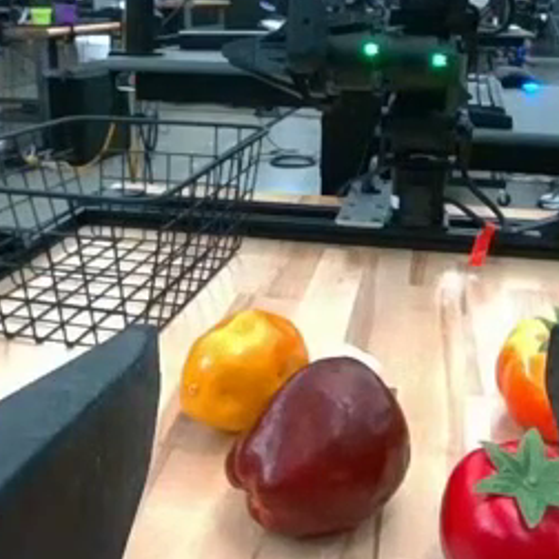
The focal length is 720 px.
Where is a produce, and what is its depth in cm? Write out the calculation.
Position in the image: (318, 464)
Edge pixels: (257, 521), (387, 391)
Size in pixels = sqrt((387 - 257)^2 + (521 - 391)^2) = 184 px
True size ≈ 8.4 cm
Distance from the camera = focal length * true size / size in pixels = 720 * 8.4 / 184 = 32.9 cm
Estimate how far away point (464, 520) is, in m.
0.287
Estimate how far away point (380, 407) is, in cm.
33.8
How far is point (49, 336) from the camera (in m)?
0.537
